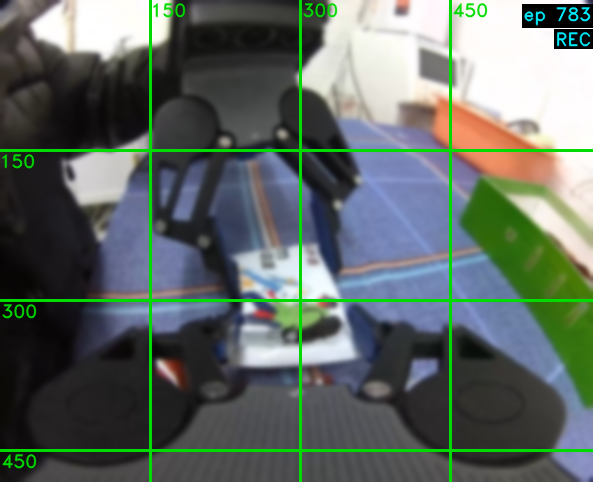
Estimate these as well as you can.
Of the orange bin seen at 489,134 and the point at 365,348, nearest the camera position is the point at 365,348.
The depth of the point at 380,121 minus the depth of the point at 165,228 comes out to 0.677m.
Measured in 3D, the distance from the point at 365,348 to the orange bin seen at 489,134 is 0.522m.
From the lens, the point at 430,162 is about 0.454m away.
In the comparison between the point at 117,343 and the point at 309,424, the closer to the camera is the point at 309,424.
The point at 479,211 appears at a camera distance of 0.263m.
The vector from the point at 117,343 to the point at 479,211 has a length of 0.333m.
